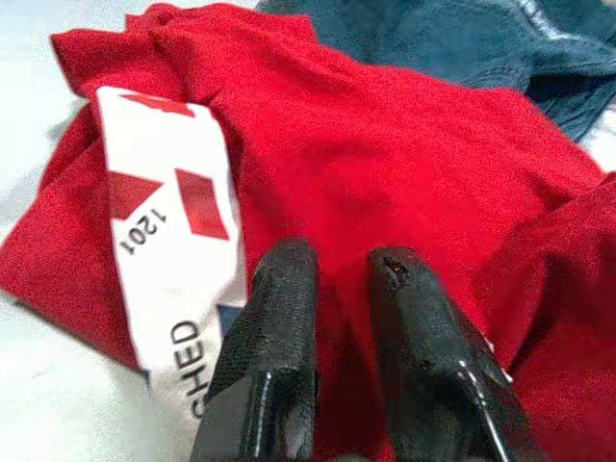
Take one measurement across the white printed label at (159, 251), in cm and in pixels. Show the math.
True size ≈ 3.5 cm
Edge pixels: (115, 257), (241, 241)
Size in pixels = √((241 - 115)² + (257 - 241)²) = 127 px
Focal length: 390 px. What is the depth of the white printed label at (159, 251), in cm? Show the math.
Depth = focal length × true size / size in pixels = 390 × 3.5 / 127 = 10.7 cm
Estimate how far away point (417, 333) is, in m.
0.06
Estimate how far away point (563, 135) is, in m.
0.19
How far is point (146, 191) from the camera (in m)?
0.12
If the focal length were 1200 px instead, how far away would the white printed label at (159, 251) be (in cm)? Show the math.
Depth = focal length × true size / size in pixels = 1200 × 3.5 / 127 = 33.1 cm
